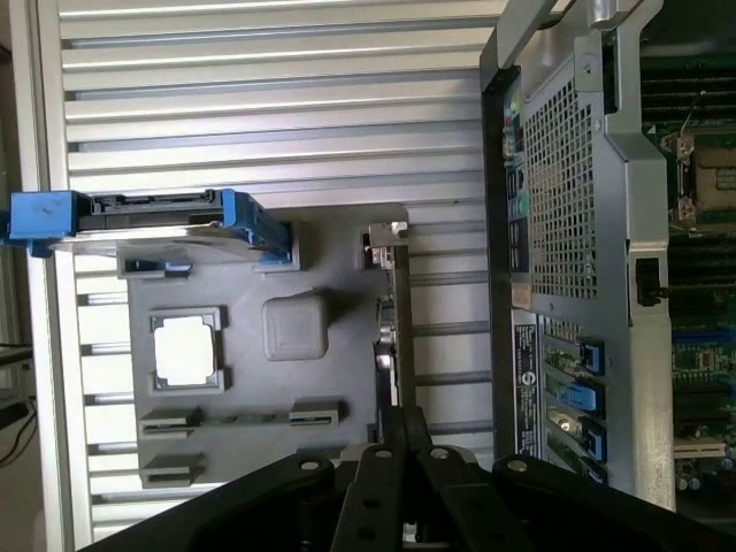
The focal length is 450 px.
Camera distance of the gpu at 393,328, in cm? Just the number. 27.3
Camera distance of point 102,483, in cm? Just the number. 35.5
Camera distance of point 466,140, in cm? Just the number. 35.3
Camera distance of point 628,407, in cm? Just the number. 18.6
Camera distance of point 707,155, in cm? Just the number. 32.9
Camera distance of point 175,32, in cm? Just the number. 35.5
